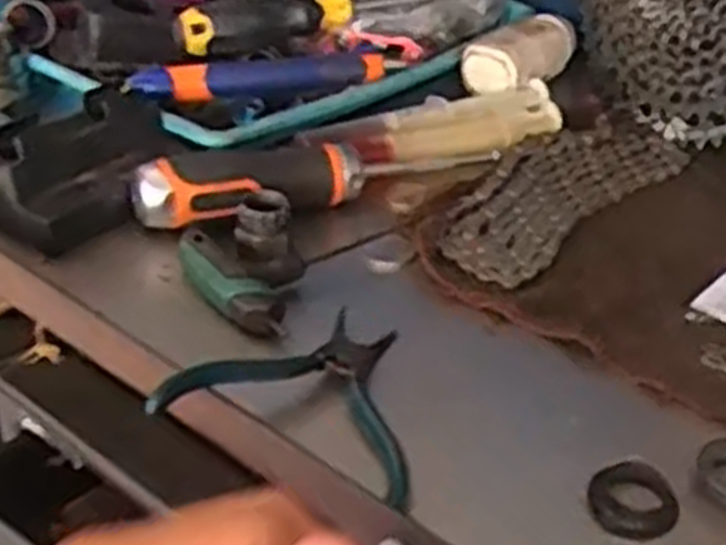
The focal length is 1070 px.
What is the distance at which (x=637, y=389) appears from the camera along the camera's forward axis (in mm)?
457

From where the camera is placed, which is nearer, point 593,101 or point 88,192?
point 88,192

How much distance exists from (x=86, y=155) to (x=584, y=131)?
280 mm

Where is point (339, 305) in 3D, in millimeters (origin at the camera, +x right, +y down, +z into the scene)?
(-10, 15, 503)

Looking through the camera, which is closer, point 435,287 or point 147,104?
point 435,287

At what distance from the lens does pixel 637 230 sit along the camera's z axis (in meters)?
0.56

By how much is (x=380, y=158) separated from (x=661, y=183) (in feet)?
0.53

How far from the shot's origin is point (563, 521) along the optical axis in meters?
0.40

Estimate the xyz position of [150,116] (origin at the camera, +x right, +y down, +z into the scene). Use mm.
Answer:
(-110, -82, 583)

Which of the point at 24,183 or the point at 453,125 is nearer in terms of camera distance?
the point at 24,183

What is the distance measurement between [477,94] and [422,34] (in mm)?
53

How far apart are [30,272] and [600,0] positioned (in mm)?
385

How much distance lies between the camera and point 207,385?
422mm

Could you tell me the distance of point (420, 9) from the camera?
690 mm

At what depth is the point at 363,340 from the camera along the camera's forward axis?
47.6 cm

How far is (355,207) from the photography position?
578 millimetres

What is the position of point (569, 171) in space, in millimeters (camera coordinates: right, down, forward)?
(118, -58, 606)

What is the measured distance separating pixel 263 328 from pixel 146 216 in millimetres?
100

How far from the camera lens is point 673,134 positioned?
63.8 cm

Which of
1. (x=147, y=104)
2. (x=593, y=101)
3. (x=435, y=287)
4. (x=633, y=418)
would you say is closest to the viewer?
(x=633, y=418)

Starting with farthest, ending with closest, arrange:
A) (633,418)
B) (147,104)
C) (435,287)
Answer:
(147,104) > (435,287) > (633,418)

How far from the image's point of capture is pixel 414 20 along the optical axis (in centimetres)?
69.1

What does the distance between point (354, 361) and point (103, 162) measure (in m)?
0.19
